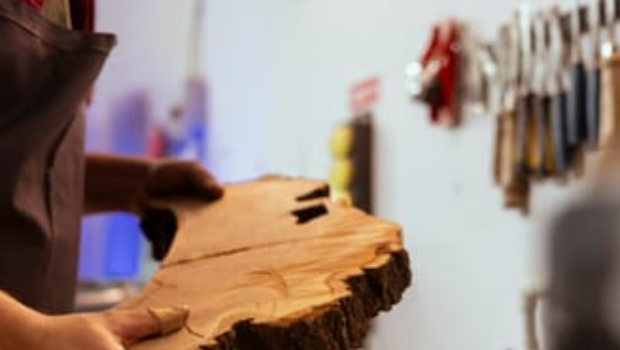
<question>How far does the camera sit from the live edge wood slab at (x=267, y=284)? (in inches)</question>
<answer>55.0 in</answer>
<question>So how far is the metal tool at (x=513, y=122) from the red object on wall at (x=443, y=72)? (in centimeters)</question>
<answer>21.0 cm</answer>
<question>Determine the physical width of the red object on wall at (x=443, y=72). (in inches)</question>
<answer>2.2 in</answer>
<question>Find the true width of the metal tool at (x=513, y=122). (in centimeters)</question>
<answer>4.1 cm</answer>
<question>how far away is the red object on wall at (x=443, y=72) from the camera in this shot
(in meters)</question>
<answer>2.481 m</answer>
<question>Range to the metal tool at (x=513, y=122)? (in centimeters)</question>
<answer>231.0 cm</answer>
